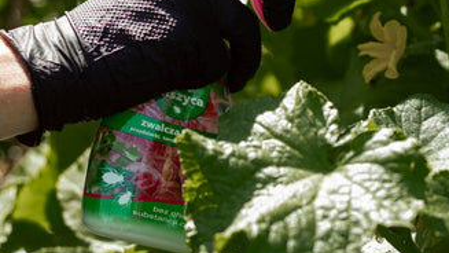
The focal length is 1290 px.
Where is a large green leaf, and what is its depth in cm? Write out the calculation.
Position in the image: (300, 187)
Edge pixels: (190, 179), (420, 195)
Apparent size = √((420 - 190)² + (195 - 179)²) = 231 px
Physical size ≈ 14.2 cm
Distance from the camera = focal length · physical size / apparent size = 1290 · 14.2 / 231 = 79.3 cm
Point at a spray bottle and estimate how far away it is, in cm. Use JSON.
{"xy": [148, 158], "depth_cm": 92.9}
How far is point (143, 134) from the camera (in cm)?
93.7
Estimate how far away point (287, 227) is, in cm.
76.9
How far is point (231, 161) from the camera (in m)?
0.801
